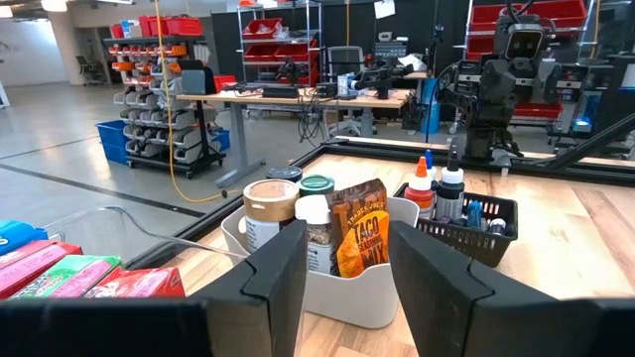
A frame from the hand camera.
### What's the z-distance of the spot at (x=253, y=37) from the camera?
4797 mm

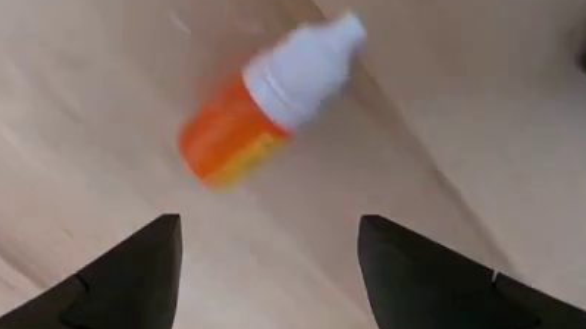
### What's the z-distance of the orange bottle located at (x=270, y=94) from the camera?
107 mm

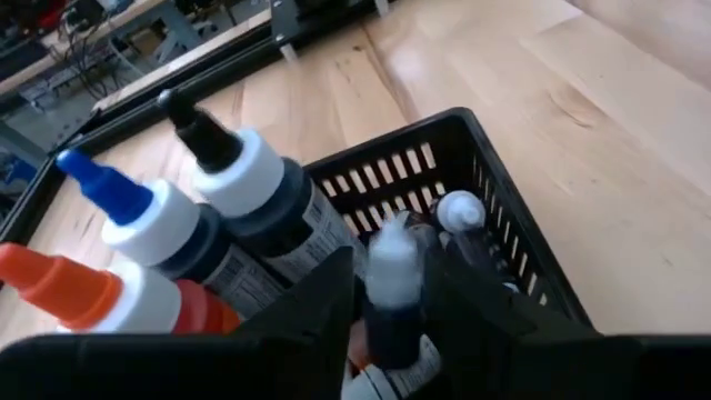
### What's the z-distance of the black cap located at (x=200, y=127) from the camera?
105 mm

